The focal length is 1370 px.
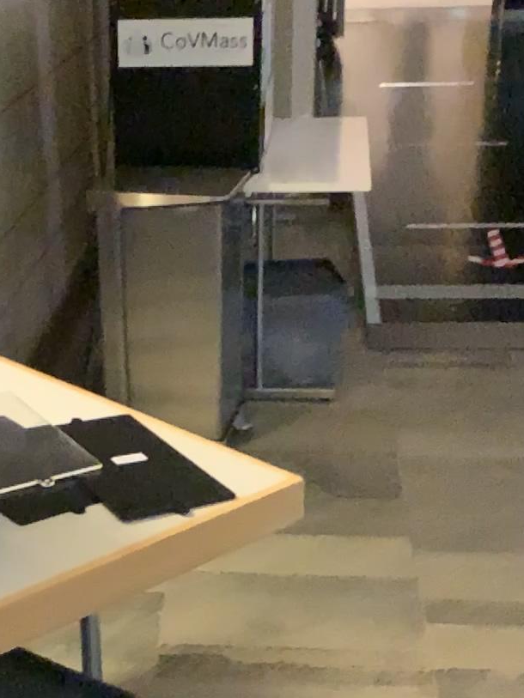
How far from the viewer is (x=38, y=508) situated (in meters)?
1.91

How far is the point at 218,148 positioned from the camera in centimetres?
445

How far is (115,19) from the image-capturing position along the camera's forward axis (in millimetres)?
4245

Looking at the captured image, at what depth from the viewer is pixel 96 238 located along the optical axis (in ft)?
12.7

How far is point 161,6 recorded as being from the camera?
433 cm

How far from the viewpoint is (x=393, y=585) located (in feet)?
10.7

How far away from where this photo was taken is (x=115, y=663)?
2.90 meters

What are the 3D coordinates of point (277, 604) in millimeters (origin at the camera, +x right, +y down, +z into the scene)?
(37, 593, 3154)

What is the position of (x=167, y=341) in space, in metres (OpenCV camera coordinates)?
(-0.27, -0.02, 3.93)

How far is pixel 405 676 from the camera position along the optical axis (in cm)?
288

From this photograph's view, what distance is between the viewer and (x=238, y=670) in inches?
114
